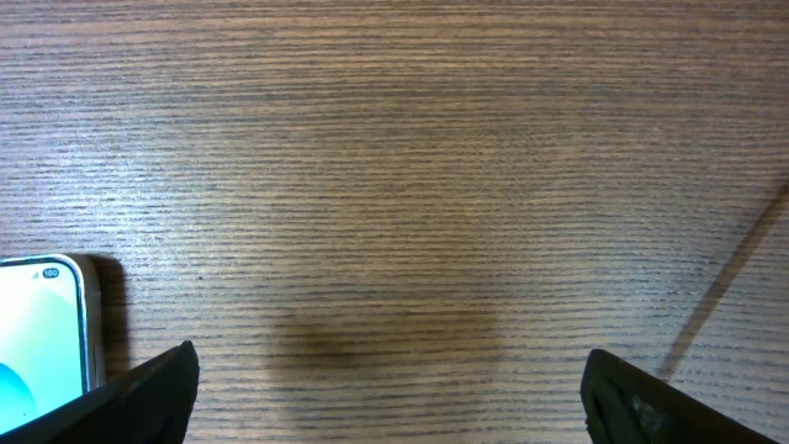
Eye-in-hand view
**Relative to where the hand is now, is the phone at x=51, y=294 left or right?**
Left

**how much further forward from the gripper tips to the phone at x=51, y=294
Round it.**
2 cm

